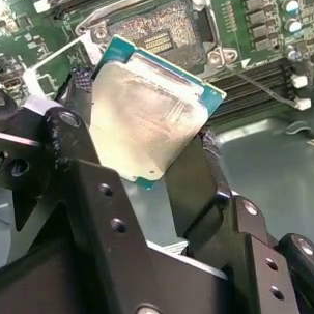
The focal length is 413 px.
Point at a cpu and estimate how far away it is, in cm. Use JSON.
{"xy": [148, 123], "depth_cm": 14.6}
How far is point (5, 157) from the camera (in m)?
0.103
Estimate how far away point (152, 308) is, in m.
0.064
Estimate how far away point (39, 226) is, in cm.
9.6
